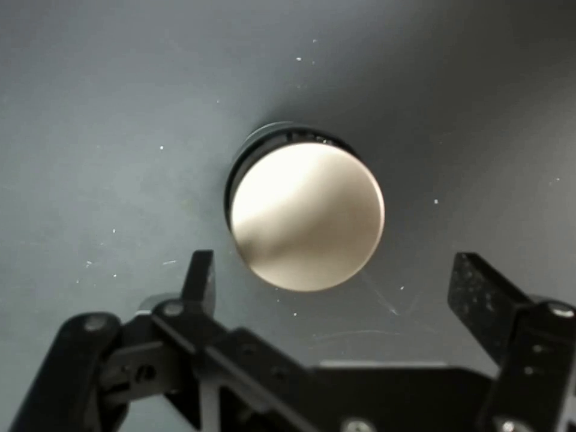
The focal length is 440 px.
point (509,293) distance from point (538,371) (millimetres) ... 45
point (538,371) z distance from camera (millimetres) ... 90
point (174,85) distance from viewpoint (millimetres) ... 253
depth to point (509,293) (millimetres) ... 132
